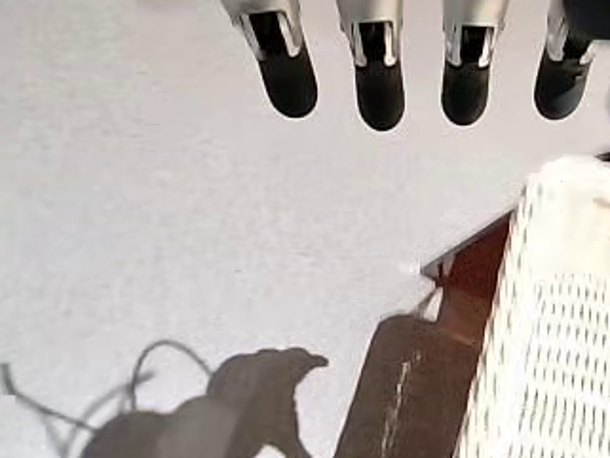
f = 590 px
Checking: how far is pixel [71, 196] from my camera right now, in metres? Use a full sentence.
The estimated depth of pixel [71, 196] from the camera is 0.682 metres.
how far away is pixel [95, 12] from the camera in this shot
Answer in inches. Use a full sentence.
The depth of pixel [95, 12] is 31.8 inches.
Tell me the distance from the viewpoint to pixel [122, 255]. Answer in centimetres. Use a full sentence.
The camera sees pixel [122, 255] at a depth of 65.4 centimetres.
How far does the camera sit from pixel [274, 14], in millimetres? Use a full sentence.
Seen from the camera, pixel [274, 14] lies at a depth of 166 millimetres.
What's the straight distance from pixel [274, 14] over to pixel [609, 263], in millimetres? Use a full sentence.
The distance of pixel [274, 14] from pixel [609, 263] is about 305 millimetres.
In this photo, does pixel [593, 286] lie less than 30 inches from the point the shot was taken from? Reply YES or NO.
YES
